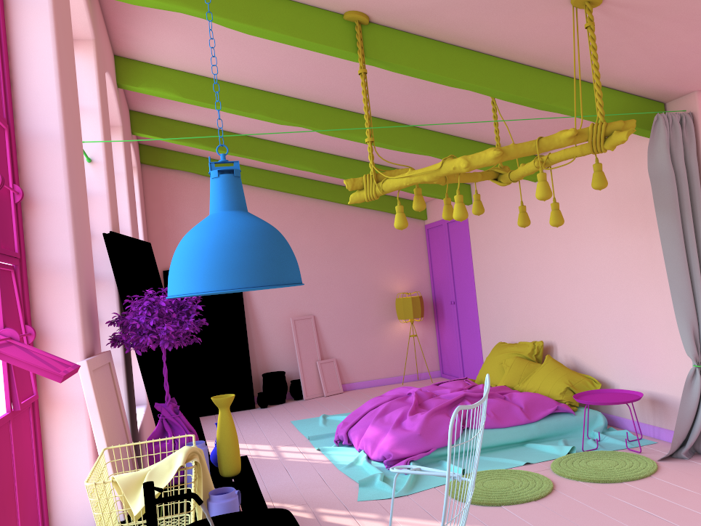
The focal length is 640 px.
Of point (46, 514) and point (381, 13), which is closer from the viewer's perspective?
point (46, 514)

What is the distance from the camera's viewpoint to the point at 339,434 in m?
6.75

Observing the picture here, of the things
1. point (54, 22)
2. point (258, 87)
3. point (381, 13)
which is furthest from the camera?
point (258, 87)

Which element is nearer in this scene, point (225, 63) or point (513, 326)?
point (225, 63)

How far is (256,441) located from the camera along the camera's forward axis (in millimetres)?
7436

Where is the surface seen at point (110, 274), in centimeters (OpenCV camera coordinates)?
(-167, 8, 450)

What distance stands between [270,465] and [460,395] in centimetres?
199

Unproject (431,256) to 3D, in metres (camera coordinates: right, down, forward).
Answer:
(1.36, -0.12, 10.78)

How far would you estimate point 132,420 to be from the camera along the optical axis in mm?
4611

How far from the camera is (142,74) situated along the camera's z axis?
20.7 feet

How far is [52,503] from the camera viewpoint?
8.87 ft

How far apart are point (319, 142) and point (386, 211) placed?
2.74 meters

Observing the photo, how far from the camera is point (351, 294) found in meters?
10.5

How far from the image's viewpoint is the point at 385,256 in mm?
10695

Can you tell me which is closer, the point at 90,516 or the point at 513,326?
the point at 90,516

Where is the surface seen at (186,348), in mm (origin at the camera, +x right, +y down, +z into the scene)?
(-2435, 1267, 9559)

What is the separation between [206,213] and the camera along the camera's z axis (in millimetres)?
10007

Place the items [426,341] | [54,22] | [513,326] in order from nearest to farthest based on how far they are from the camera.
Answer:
[54,22], [513,326], [426,341]

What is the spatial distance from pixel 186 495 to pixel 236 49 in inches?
185

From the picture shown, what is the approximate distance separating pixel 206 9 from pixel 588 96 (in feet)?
9.99

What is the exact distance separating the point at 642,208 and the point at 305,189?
18.5 feet

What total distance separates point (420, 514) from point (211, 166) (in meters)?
3.18

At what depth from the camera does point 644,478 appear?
4.85 meters
